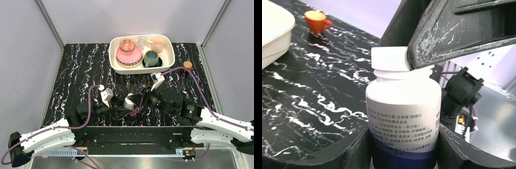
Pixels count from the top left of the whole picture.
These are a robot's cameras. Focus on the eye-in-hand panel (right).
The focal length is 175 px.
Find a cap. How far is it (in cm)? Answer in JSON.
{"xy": [389, 58], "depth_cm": 9.5}
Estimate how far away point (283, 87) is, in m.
0.419
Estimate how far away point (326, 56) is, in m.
0.537
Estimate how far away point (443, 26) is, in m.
0.090
